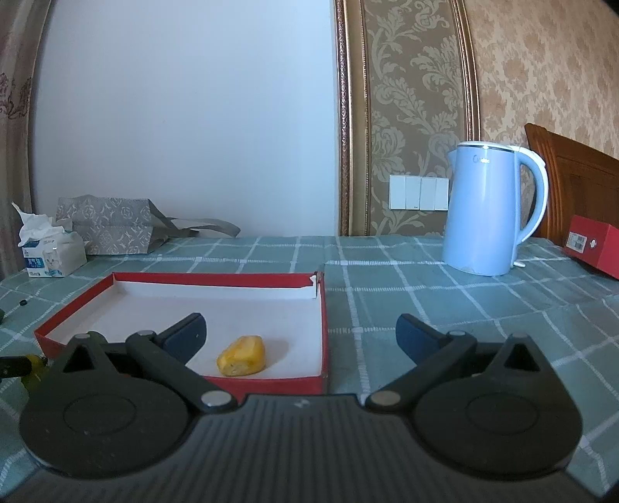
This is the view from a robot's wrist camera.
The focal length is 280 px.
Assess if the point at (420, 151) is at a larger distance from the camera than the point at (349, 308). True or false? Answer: true
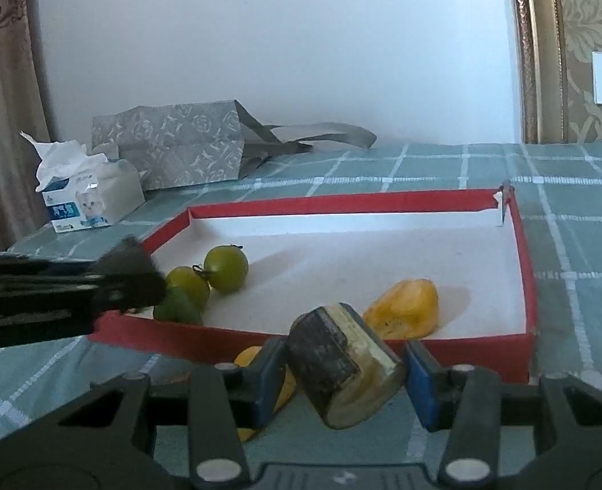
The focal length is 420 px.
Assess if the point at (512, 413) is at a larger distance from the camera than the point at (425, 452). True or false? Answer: false
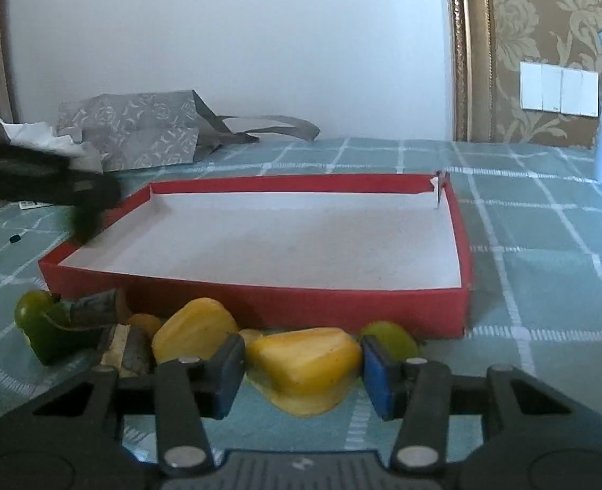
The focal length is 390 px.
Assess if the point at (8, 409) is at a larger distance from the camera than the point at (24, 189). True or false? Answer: true
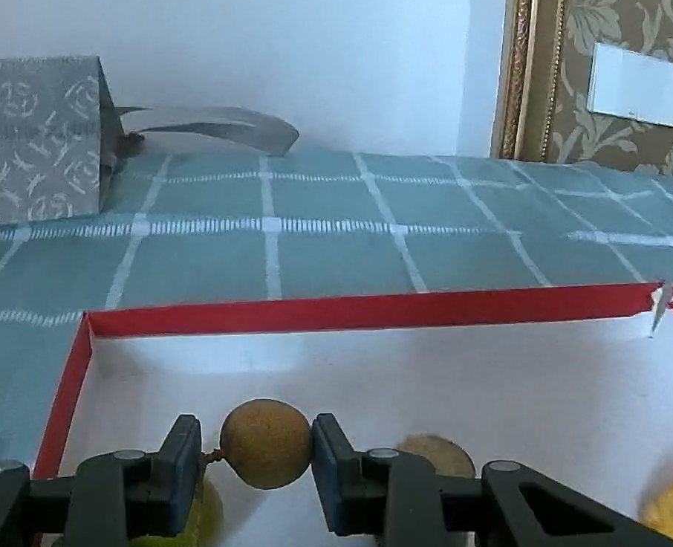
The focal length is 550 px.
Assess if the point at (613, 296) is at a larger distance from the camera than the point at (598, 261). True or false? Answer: false
